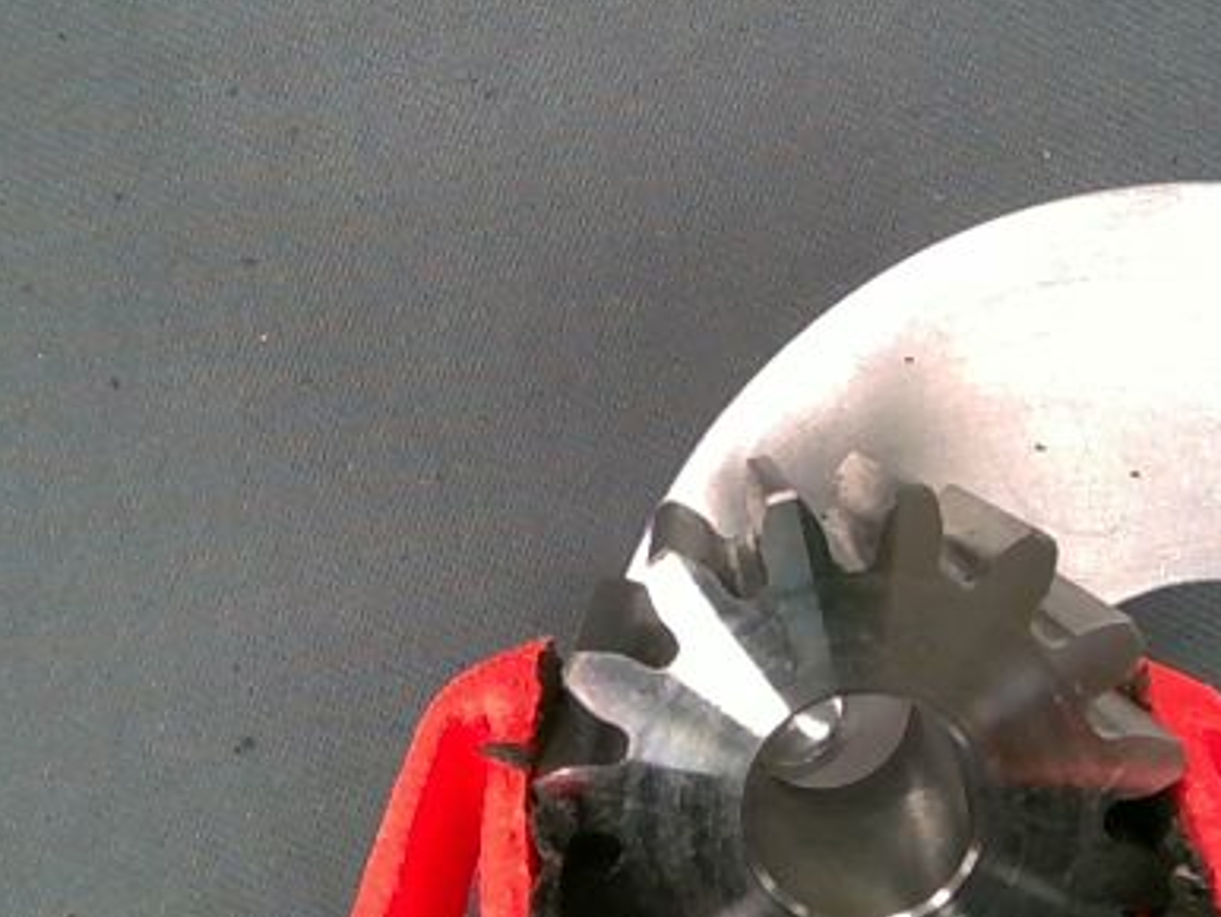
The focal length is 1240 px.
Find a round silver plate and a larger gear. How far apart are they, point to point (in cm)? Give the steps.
Round silver plate: pixel (1184, 374), depth ≈ 13.6 cm
Larger gear: pixel (874, 858), depth ≈ 7.9 cm
Gap in the image plane ≈ 5.2 cm
Depth gap = 13.6 − 7.9 = 5.7 cm
Distance = √(gap in the image plane² + depth gap²) = √(5.2² + 5.7²) = 7.7 cm
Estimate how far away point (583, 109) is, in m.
0.140
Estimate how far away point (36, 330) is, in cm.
13.5
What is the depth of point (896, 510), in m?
0.084
